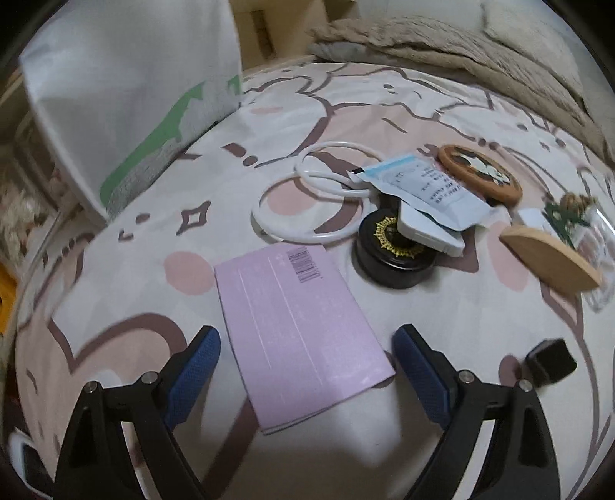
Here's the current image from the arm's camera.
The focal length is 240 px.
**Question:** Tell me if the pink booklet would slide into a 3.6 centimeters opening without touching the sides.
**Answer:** no

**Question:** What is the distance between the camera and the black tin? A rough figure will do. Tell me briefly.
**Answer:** It's about 12 centimeters away.

